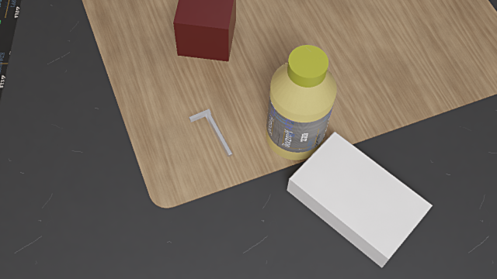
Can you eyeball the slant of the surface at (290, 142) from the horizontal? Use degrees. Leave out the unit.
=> 90
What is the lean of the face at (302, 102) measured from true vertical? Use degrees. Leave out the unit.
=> 31
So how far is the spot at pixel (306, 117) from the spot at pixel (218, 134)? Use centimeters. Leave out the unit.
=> 10.2
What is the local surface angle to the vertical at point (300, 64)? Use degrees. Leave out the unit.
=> 90
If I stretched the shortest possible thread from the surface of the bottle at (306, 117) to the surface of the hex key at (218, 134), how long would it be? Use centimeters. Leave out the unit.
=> 3.3
